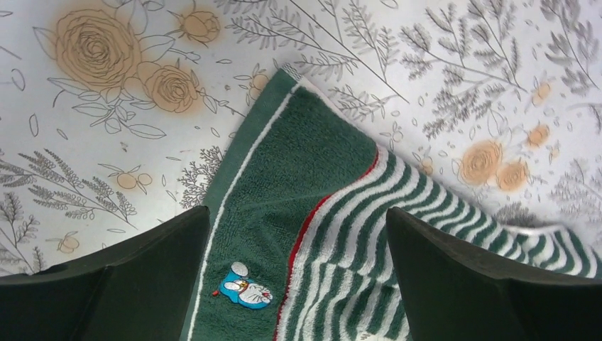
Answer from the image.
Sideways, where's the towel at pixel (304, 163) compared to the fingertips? 4 millimeters right
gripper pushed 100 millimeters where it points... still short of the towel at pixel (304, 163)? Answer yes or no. no
